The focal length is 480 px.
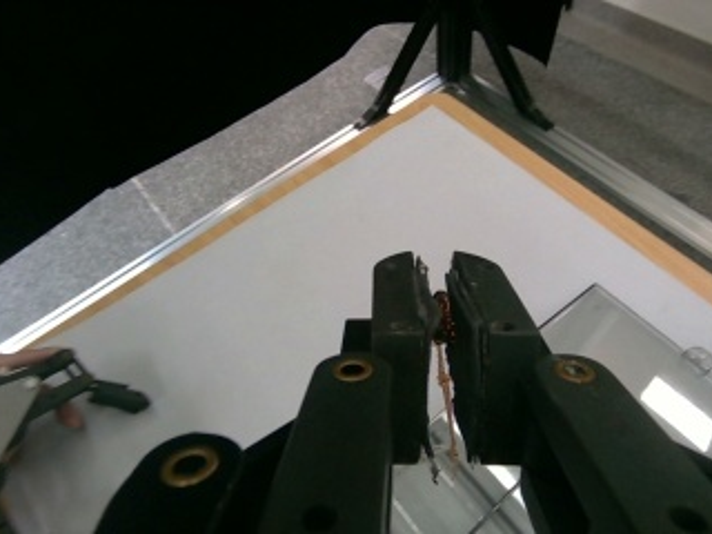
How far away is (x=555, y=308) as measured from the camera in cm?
38.2

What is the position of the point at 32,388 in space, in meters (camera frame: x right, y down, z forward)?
(-0.185, 0.070, 0.290)

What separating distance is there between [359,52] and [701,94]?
1117 millimetres

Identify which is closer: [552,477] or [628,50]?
[552,477]

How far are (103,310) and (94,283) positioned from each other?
3.230 ft

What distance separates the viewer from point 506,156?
0.477 metres

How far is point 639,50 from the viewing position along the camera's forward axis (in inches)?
60.56

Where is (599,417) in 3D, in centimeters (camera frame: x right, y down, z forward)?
(3.1, 1.9, 5.9)

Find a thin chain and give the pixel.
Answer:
(441, 361)

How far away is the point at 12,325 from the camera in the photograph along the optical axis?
4.202 feet

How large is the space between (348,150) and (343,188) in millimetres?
63

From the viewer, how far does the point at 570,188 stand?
45.7 centimetres

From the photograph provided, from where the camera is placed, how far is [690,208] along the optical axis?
1.190 m

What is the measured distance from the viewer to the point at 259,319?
1.368ft

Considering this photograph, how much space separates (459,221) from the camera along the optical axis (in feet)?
1.451

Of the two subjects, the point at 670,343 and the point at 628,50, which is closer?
the point at 670,343

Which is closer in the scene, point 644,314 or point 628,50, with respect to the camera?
point 644,314

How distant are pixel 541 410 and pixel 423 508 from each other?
289 mm
